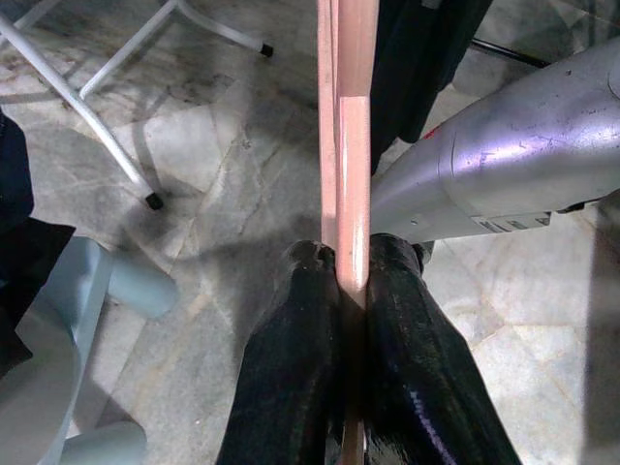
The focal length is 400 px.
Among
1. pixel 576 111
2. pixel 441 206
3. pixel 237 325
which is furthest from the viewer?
pixel 237 325

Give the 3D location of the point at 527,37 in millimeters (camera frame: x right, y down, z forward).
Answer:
(612, -555, 1116)

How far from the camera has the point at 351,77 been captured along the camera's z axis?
7.3 centimetres

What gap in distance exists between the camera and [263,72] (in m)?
0.973

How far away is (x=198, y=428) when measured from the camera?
0.683 meters

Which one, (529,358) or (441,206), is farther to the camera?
(529,358)

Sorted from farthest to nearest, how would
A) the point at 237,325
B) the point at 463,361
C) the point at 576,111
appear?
the point at 237,325 → the point at 576,111 → the point at 463,361

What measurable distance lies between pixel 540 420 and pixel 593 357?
181mm

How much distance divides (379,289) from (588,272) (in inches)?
39.41

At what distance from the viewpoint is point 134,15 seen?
999mm

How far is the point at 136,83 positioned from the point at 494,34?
3.181 feet

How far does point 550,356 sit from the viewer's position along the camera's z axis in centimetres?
79.5

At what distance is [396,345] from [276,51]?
105.8cm

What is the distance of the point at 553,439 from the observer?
29.43 inches

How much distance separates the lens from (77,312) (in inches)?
17.95

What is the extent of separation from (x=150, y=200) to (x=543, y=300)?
849 millimetres

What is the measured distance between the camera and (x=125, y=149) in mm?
858

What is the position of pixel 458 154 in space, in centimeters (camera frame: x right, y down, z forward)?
(10.3, -5.5, 27.7)

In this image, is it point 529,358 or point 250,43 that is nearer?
point 529,358

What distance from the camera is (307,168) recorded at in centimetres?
88.8

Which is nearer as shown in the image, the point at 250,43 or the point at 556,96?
the point at 556,96

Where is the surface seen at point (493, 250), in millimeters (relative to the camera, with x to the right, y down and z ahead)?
(397, 40, 864)

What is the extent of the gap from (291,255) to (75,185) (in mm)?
889
